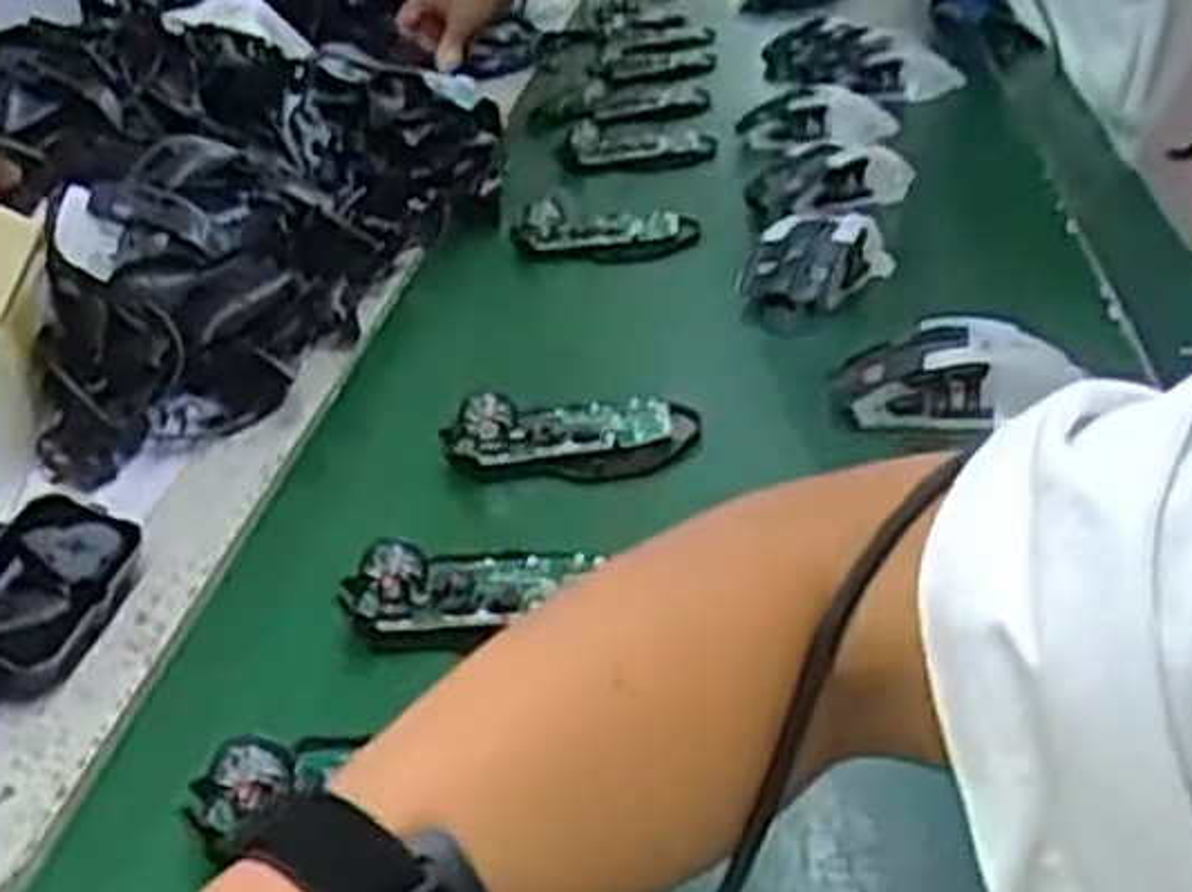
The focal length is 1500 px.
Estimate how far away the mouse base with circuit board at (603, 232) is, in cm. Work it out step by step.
Edge pixels: (507, 228), (700, 232)
True size: about 12.6 cm
Apparent size = sqrt((700 - 507)^2 + (232 - 228)^2) = 193 px
Depth = focal length * true size / apparent size = 1500 * 12.6 / 193 = 97.9 cm
